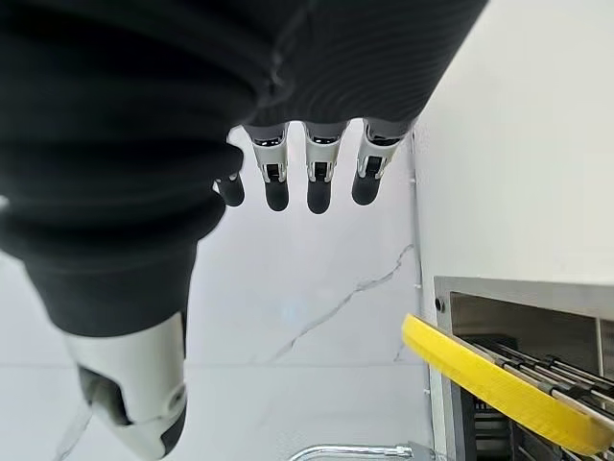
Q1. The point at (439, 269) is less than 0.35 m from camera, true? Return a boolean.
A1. False

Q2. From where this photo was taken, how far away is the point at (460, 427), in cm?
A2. ~43.8 cm.

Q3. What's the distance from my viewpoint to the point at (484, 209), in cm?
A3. ~33.1 cm.

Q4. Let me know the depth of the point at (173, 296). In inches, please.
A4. ~2.8 in.

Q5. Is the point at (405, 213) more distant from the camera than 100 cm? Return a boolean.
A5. False

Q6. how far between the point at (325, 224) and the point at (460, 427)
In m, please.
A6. ~0.406 m.

